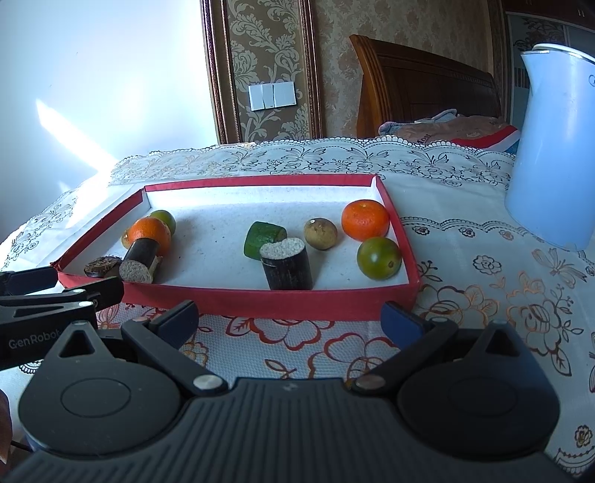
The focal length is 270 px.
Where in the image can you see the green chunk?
(262, 238)

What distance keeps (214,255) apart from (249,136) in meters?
0.737

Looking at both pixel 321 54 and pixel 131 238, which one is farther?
pixel 321 54

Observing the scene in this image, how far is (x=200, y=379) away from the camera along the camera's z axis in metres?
0.057

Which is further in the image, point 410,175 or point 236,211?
point 410,175

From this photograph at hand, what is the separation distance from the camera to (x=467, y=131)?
1051mm

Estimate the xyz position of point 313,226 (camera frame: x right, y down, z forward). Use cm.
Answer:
(2.1, -0.7, 23.3)

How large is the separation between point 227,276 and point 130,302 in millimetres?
88

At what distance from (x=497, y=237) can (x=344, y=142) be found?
1.216ft

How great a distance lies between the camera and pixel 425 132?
0.930m

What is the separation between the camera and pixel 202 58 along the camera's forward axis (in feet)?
2.350

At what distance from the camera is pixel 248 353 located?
0.163 meters

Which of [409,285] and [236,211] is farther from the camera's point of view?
[236,211]

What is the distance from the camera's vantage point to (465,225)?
256mm

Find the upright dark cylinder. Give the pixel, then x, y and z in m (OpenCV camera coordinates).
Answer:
[288,266], at (0.000, 0.021, 0.186)

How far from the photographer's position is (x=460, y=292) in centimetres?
18.1

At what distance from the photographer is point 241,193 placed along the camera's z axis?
1.098ft

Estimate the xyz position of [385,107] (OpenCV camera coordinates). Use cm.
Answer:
(40.8, -53.5, 102.6)

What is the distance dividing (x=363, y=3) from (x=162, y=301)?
1.395m
